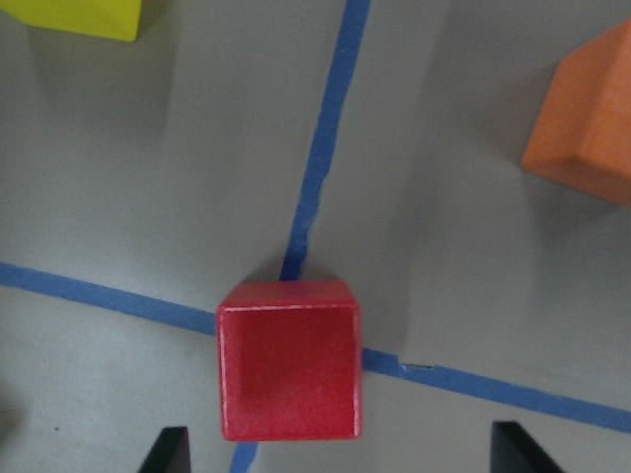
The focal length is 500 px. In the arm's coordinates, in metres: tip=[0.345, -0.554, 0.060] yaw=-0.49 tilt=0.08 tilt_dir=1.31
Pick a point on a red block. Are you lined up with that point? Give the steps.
Red block: at (289, 341)
Spot straight below the gripper: (334, 421)
Offset right in the image ≈ -0.014 m
Offset up in the image ≈ 0.029 m
Image right, in the arm's axes = (cos(yaw), sin(yaw)) = (cos(-0.49), sin(-0.49)) = (0.882, -0.471)
Image up, in the arm's axes = (-sin(yaw), cos(yaw)) = (0.471, 0.882)
Move = offset right · image right + offset up · image up = -0.014 · (0.882, -0.471) + 0.029 · (0.471, 0.882) = (0.001, 0.032) m
Goal = tip + move = (0.345, -0.554) + (0.001, 0.032) = (0.346, -0.522) m
Length of the move = √(0.001² + 0.032²) = 0.032 m
Lined up (within 0.02 m)? 0.032 ≥ 0.02, so no
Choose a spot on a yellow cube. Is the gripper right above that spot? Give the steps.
Yellow cube: at (104, 18)
Spot straight below the gripper: (334, 421)
Offset right in the image ≈ -0.081 m
Offset up in the image ≈ 0.147 m
Image right, in the arm's axes = (cos(yaw), sin(yaw)) = (cos(-0.49), sin(-0.49)) = (0.882, -0.471)
Image up, in the arm's axes = (-sin(yaw), cos(yaw)) = (0.471, 0.882)
Move = offset right · image right + offset up · image up = -0.081 · (0.882, -0.471) + 0.147 · (0.471, 0.882) = (-0.002, 0.168) m
Goal = tip + move = (0.345, -0.554) + (-0.002, 0.168) = (0.343, -0.386) m
Length of the move = √((-0.002)² + 0.168²) = 0.168 m
Lined up (within 0.02 m)? 0.168 ≥ 0.02, so no
